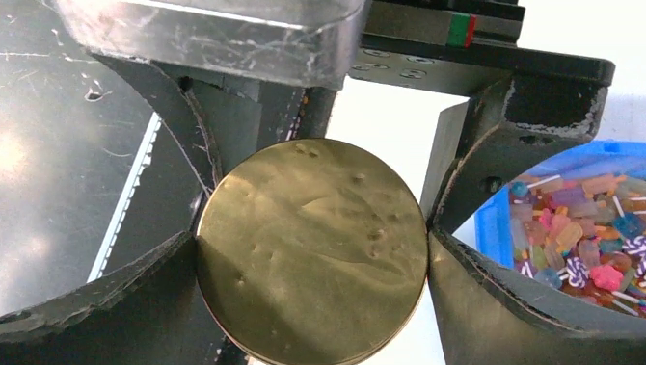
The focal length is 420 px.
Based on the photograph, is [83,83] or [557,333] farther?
[83,83]

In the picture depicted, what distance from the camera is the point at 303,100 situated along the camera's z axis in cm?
41.3

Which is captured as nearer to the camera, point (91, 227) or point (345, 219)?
point (345, 219)

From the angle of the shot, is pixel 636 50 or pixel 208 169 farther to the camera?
pixel 636 50

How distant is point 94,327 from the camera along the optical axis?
7.7 cm

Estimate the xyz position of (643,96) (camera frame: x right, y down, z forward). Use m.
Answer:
(0.350, -0.094, 0.459)

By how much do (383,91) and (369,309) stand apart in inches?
12.68

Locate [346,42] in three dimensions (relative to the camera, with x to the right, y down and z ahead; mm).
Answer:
(3, -17, 50)

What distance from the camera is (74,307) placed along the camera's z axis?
0.080 m

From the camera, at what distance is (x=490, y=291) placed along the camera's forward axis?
9.3 centimetres

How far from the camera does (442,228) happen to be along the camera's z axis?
14.5cm

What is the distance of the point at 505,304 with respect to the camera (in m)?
0.086

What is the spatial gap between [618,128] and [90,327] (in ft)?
1.719

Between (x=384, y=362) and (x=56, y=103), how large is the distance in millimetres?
384

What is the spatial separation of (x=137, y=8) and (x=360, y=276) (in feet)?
0.357

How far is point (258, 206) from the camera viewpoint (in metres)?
0.148

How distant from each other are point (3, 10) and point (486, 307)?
0.490 metres

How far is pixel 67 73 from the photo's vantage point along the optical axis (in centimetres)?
38.3

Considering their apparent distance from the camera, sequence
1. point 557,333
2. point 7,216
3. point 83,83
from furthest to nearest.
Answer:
point 83,83 > point 7,216 > point 557,333

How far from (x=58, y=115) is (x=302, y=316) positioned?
0.354 metres

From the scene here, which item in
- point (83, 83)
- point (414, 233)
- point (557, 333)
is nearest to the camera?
point (557, 333)

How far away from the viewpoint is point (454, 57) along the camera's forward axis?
9.4 centimetres

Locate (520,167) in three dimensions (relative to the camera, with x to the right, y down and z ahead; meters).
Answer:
(0.054, -0.004, 0.115)
